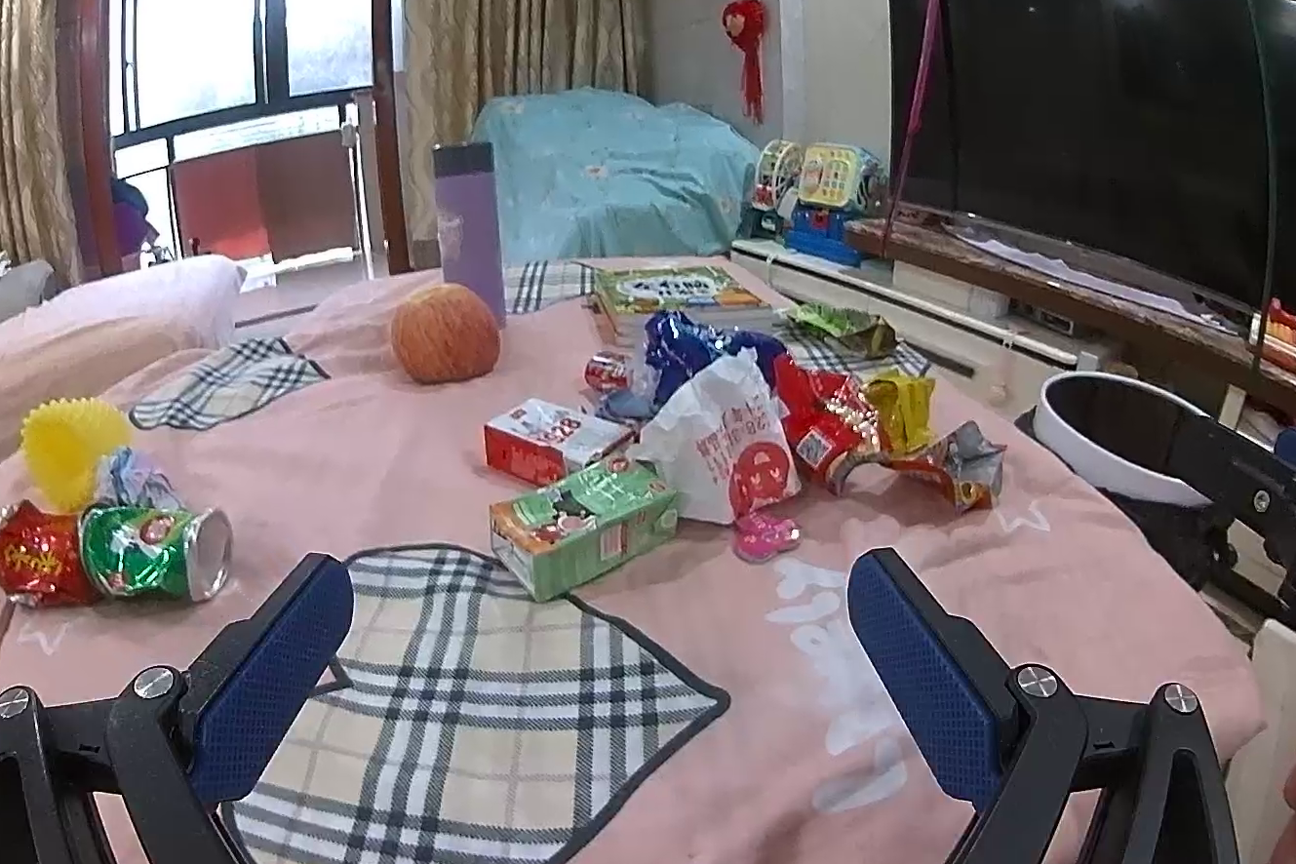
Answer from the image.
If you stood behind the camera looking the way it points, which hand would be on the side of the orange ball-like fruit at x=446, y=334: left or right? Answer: Left
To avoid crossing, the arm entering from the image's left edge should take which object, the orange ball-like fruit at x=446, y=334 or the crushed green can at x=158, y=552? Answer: The crushed green can
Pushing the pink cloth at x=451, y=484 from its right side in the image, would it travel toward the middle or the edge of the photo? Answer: The edge
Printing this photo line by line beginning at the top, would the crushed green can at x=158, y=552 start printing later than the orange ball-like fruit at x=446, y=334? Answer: Yes
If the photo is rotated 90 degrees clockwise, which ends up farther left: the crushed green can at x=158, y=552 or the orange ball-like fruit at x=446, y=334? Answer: The crushed green can
